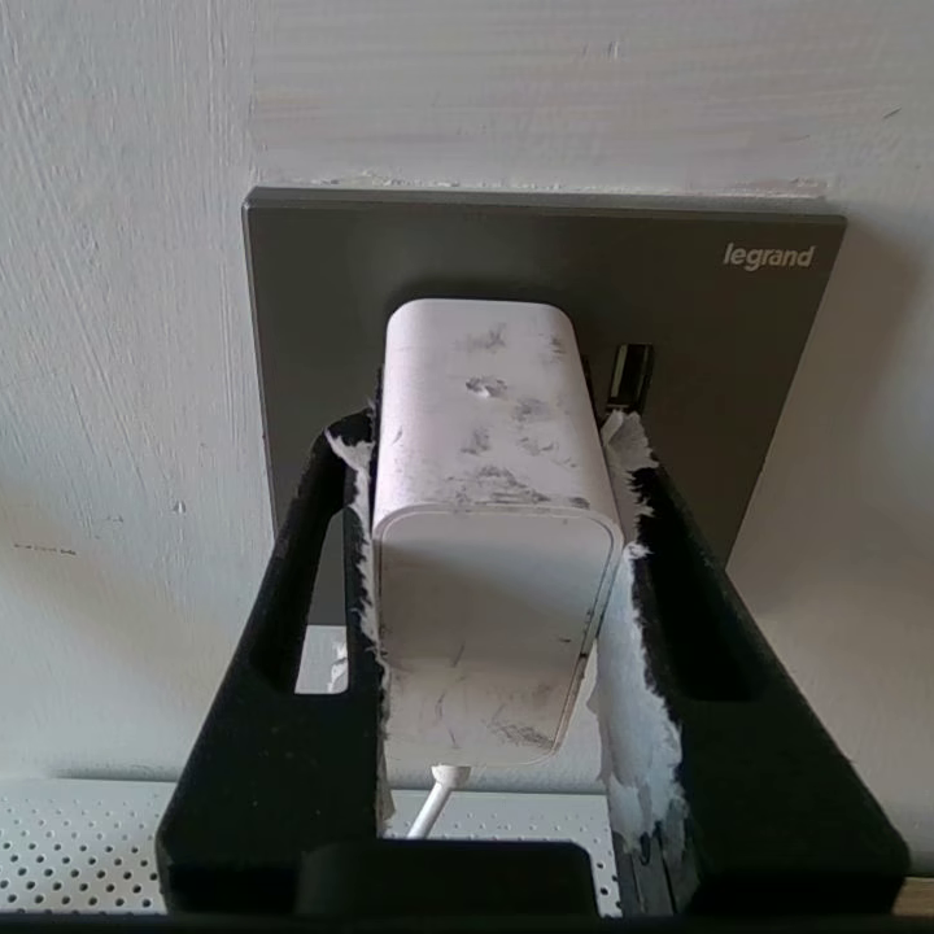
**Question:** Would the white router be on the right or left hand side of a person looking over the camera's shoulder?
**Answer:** left

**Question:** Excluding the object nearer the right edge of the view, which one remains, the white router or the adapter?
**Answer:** the white router

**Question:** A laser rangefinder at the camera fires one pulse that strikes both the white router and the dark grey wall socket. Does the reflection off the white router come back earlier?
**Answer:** no

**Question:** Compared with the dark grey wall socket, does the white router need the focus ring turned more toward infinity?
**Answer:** yes

